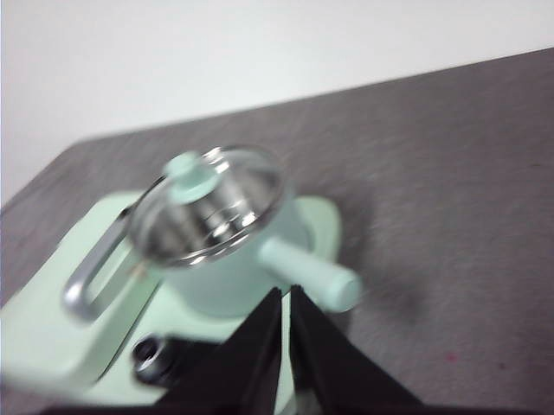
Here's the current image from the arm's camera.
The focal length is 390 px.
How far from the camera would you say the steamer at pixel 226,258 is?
30.9 cm.
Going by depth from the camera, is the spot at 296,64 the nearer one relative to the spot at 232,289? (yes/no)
No.
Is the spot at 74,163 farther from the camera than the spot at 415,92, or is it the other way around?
The spot at 74,163.
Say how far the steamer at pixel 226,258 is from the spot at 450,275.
22.2 cm.
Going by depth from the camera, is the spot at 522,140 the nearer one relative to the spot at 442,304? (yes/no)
No.
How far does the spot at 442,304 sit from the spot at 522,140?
25.8 cm.
